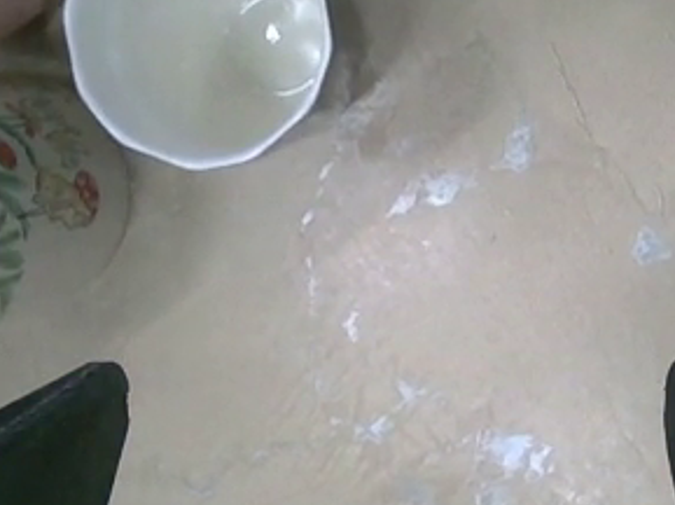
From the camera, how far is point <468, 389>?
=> About 40.2 centimeters from the camera.
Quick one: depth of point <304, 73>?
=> About 38.5 centimeters.
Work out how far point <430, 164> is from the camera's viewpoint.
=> 38.7 centimeters from the camera.
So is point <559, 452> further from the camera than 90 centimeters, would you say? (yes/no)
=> no
